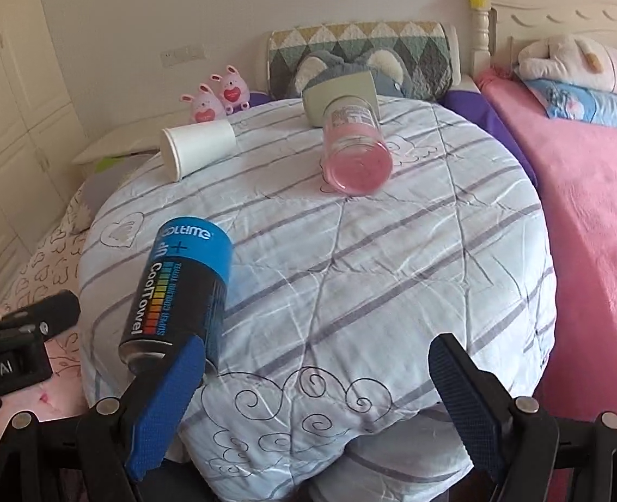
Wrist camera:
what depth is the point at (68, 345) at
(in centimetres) 62.2 cm or so.
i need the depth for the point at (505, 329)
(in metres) Looks like 0.205 m.
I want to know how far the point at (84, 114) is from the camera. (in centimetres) Roughly 168.1 cm from the viewpoint.
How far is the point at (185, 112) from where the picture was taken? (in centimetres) I'd say 154.4 cm.
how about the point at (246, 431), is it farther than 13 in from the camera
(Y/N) N
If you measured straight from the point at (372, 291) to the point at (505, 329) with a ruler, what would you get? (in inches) Best guess: 4.0 in.
